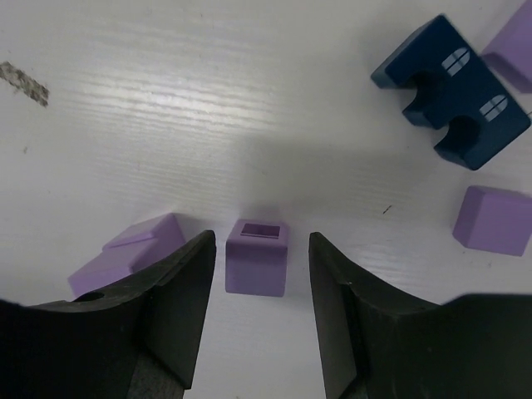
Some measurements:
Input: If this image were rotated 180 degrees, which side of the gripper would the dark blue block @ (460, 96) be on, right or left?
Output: Left.
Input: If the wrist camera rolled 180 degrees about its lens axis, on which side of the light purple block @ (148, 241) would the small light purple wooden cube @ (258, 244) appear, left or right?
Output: Left.
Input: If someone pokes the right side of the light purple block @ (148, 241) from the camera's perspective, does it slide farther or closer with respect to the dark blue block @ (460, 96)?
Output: Farther.
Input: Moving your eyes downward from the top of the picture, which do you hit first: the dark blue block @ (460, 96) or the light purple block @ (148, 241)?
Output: The dark blue block.
